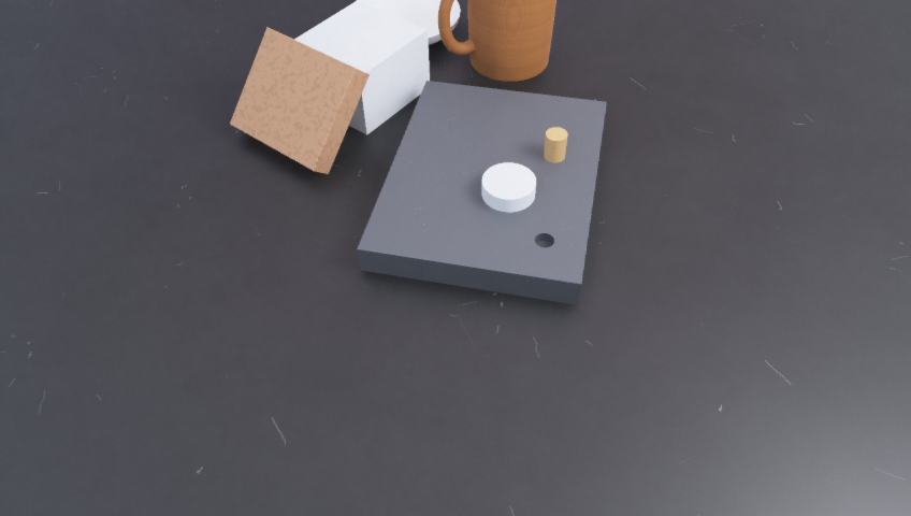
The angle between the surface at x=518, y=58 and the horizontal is 87 deg.
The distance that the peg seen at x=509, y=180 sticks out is 1.2 cm.
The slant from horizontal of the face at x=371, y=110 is 90 deg.
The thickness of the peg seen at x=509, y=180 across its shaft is 3.7 cm.
